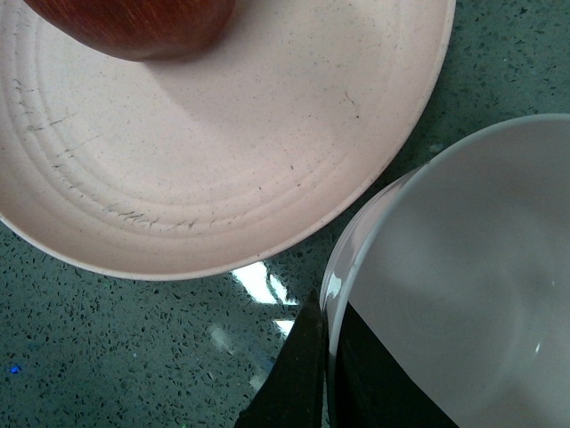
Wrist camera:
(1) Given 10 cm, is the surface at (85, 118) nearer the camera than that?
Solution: No.
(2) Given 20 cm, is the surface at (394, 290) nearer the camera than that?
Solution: Yes.
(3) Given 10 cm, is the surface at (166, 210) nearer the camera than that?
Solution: No.
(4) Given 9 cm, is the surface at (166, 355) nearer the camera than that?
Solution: No.
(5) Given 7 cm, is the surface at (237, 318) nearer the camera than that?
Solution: No.
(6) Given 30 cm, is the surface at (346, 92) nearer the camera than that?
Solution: Yes.
